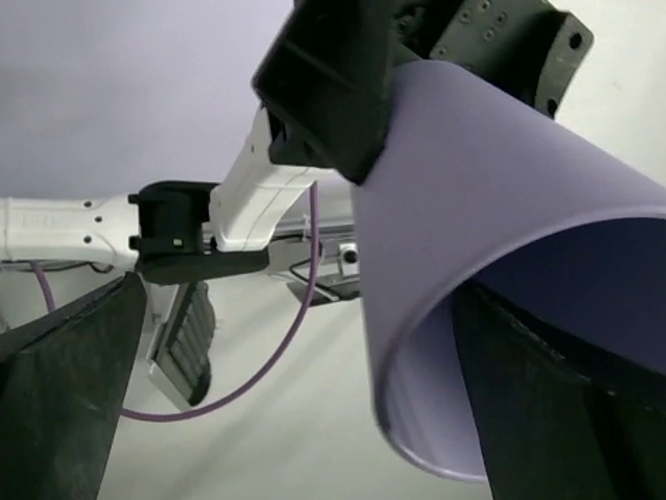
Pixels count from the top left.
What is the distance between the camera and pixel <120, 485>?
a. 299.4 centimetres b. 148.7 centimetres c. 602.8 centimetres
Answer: b. 148.7 centimetres
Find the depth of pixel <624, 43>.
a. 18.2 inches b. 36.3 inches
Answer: b. 36.3 inches
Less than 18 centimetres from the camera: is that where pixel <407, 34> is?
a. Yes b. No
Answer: b. No
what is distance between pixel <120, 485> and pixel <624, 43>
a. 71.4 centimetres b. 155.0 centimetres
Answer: b. 155.0 centimetres
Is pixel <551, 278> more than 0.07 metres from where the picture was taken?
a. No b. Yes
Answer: b. Yes
